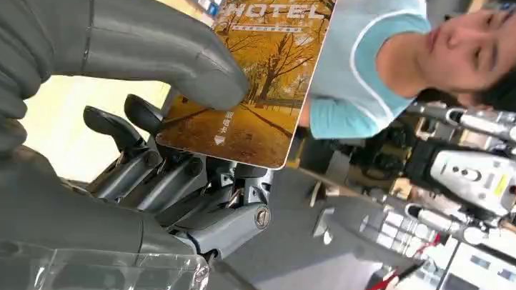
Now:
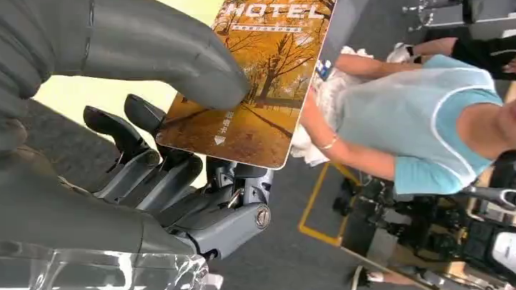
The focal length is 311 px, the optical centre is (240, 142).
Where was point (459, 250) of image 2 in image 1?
[402, 168]
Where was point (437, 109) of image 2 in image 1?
[358, 41]
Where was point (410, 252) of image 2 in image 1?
[360, 171]
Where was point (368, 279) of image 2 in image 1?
[326, 194]
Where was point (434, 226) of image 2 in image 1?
[384, 146]
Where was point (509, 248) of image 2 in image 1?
[446, 166]
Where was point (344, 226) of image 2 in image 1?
[302, 149]
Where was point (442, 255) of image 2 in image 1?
[387, 174]
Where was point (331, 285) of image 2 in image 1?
[290, 203]
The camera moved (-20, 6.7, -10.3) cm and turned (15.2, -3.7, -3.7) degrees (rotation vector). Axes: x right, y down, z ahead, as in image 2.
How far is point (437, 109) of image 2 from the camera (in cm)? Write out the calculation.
Same point in image 1: (358, 41)
Lens distortion: small
Without the rotation = (358, 41) rotated by (-15.2, 3.7, 3.7) degrees = (379, 133)
Shift in x = 379 - 437 = -58 px
Pixels from centre = 379 - 240 = 139 px
Depth = (focal length × move right - pixels from centre × move ahead) / shift = (311 × (-20) - 139 × (-10.3)) / (-58) = (-6220 - (-1431.7)) / (-58) = -4788.3 / (-58) = 82.6 cm
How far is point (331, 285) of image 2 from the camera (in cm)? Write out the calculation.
Same point in image 1: (290, 203)
Lens distortion: small
Without the rotation = (290, 203) rotated by (-15.2, 3.7, 3.7) degrees = (309, 301)
Shift in x = 309 - 331 = -22 px
Pixels from centre = 309 - 240 = 69 px
Depth = (focal length × move right - pixels from centre × move ahead) / shift = (311 × (-20) - 69 × (-10.3)) / (-22) = (-6220 - (-710.7)) / (-22) = -5509.3 / (-22) = 250.4 cm
